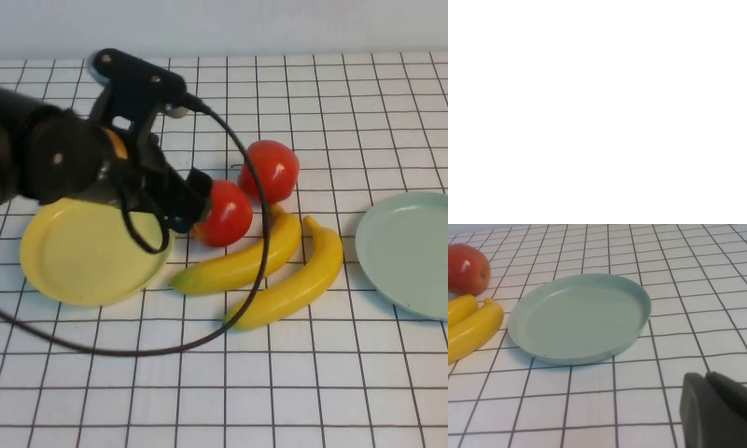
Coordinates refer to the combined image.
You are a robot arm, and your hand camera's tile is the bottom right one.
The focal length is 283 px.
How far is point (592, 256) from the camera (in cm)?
53.8
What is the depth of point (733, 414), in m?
0.08
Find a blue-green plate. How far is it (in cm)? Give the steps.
Location: (579, 317)
Endpoints: (508, 332), (651, 306)
Size in pixels = √((651 − 508)² + (332 − 306)²) = 145 px
True size ≈ 18.7 cm
Distance = focal length × true size ÷ size in pixels = 283 × 18.7 ÷ 145 = 36.5 cm
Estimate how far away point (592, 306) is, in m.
0.41
